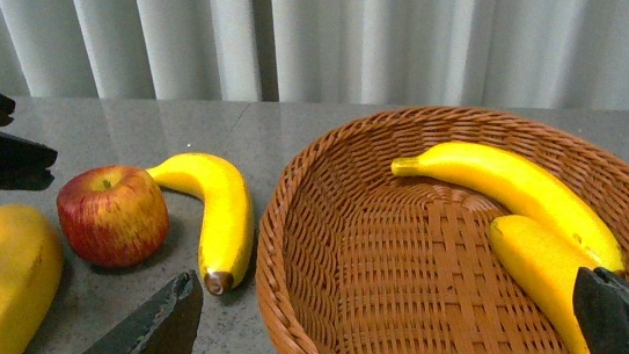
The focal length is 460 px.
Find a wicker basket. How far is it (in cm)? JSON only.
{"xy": [396, 317], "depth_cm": 28.4}
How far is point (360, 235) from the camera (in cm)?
35.4
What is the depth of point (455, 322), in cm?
28.1
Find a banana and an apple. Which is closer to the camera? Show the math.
Banana: at (7, 304), depth ≈ 26.3 cm
Apple: at (112, 212), depth ≈ 31.2 cm
Comparison: 26.3 < 31.2
Answer: banana
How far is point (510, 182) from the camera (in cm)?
36.3
